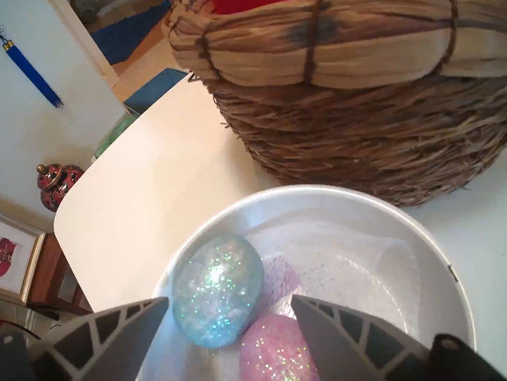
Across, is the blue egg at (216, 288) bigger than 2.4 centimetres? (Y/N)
Y

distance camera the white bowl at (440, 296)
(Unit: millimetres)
97

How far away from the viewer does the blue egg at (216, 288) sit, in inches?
4.4

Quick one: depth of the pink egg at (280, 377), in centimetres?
9.2

